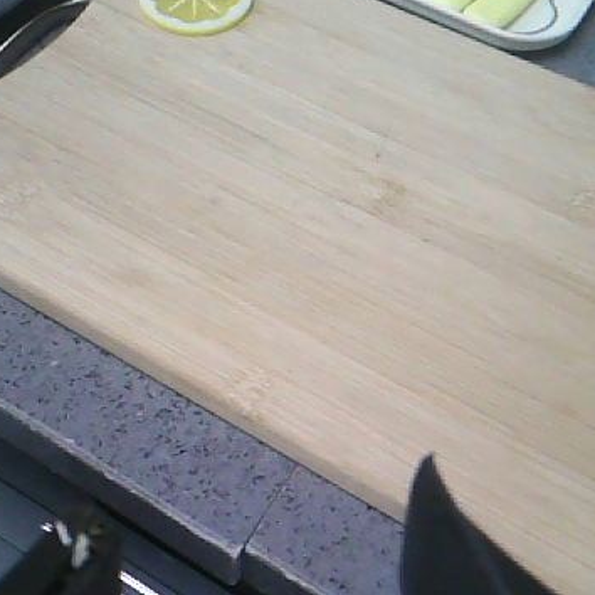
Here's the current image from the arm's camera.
**Gripper vs the white tray seen at (568, 2) in the camera picture: move up or move down to point straight at it?**
up

**Along the approach axis only, how far from the fingertips to the light wooden cutting board seen at (392, 244), in millimetres?**
239

**Would a move to the left bring the gripper in line with the light wooden cutting board seen at (392, 244)? (yes/no)**
No.

**Which side of the fingers is the white tray seen at (568, 2) on, and how far over, in millimetres? Use signs: + is right.**
171

**Measured only along the gripper's pointing direction, how far away from the fingertips is the white tray seen at (568, 2), in millimetres?**
386

